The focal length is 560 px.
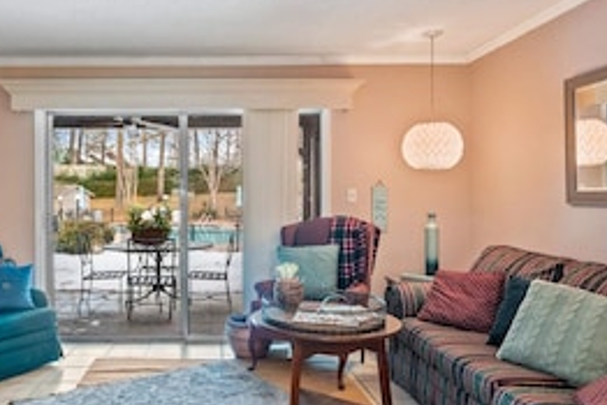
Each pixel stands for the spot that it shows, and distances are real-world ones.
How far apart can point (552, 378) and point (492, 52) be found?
2.78 metres

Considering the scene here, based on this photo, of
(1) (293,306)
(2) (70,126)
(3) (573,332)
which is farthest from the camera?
(2) (70,126)

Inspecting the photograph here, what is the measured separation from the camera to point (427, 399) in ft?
11.0

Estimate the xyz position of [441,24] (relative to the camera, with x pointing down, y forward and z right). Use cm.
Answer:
(-124, 399, 90)

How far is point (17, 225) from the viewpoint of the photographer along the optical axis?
443cm

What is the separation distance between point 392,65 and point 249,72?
1234mm

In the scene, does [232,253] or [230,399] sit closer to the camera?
[230,399]

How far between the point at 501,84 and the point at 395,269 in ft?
5.63

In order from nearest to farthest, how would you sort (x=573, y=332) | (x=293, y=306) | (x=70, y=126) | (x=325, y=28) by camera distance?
1. (x=573, y=332)
2. (x=293, y=306)
3. (x=325, y=28)
4. (x=70, y=126)

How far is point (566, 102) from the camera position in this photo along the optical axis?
145 inches

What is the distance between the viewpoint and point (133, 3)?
10.6 feet

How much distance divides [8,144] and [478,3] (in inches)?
146

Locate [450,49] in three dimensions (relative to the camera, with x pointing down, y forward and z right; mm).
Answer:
(-1251, 4724, 1135)

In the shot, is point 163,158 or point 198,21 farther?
point 163,158

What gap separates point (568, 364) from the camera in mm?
2650

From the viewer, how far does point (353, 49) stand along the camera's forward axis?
459 cm

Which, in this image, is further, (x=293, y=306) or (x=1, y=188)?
(x=1, y=188)

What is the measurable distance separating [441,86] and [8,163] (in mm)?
3754

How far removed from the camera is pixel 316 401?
3.18 metres

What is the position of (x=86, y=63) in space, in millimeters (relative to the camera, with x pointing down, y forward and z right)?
(-1171, 4440, -1840)

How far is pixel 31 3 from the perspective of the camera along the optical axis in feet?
10.3

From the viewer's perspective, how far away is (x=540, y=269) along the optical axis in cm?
352

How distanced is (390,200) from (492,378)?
241cm
